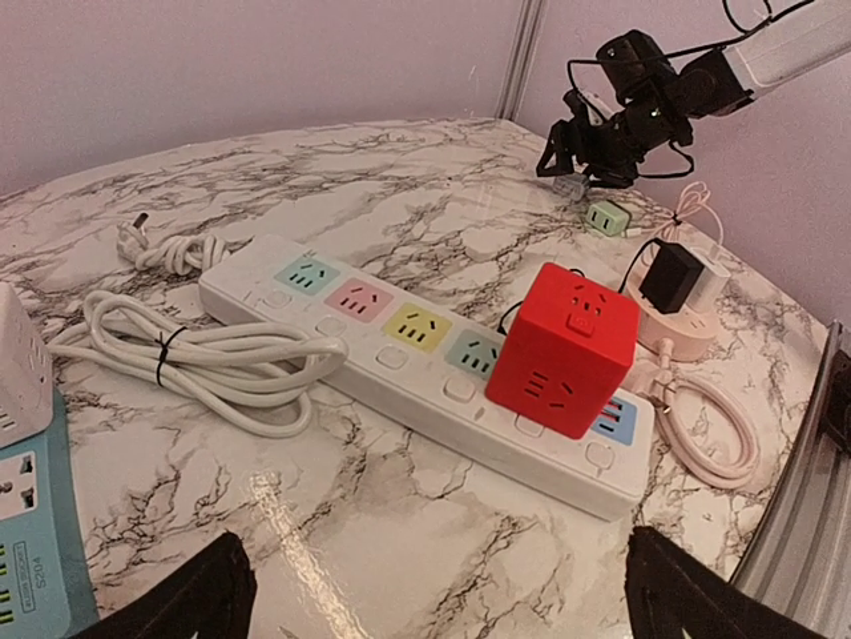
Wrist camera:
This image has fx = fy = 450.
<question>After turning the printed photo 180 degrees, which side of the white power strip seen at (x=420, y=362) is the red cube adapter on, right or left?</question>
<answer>left</answer>
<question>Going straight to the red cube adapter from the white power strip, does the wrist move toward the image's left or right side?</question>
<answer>right</answer>
